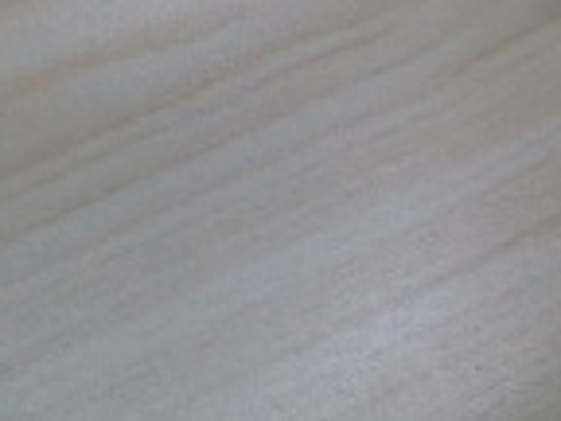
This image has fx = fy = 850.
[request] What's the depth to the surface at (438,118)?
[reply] Roughly 12.7 cm.
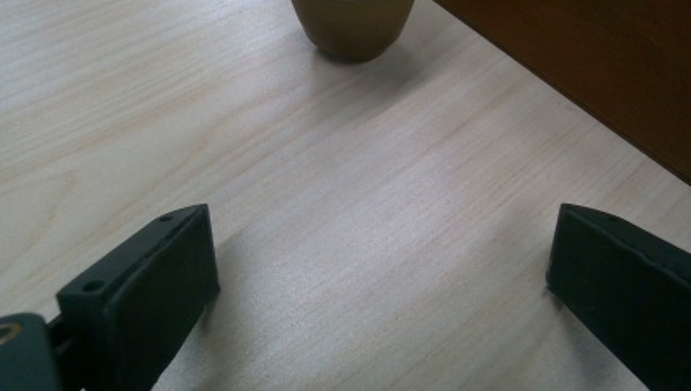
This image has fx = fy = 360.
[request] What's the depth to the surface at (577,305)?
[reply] Roughly 7.8 cm.
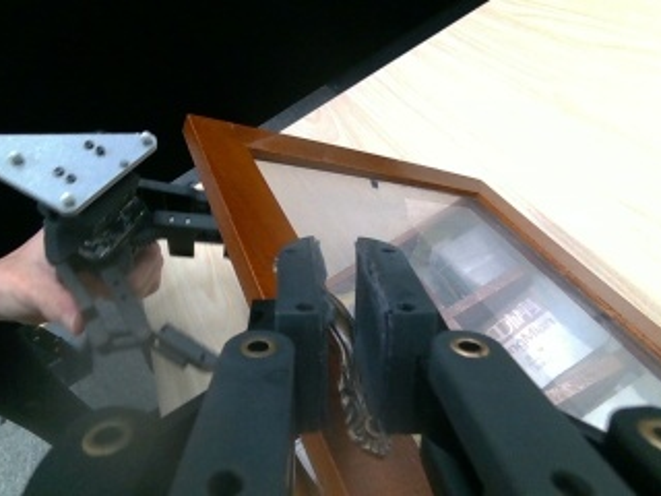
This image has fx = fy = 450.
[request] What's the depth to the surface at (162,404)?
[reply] Roughly 35.4 cm.
